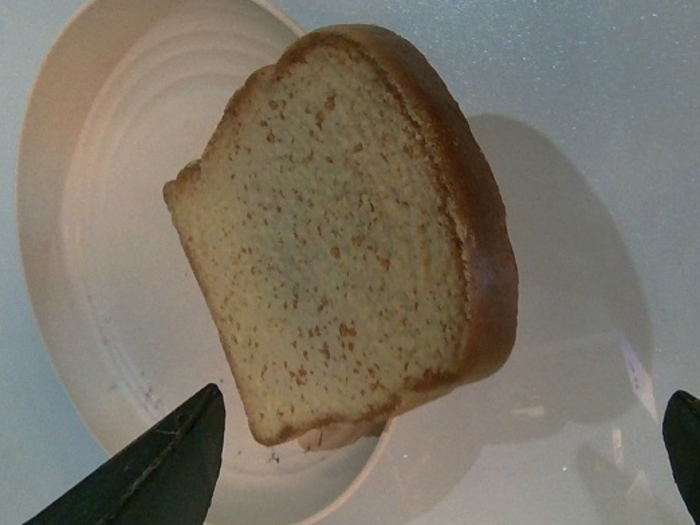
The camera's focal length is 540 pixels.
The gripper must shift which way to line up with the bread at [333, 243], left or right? left
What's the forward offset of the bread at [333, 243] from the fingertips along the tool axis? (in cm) 5.5
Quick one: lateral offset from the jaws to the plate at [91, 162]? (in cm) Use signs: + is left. +15.5
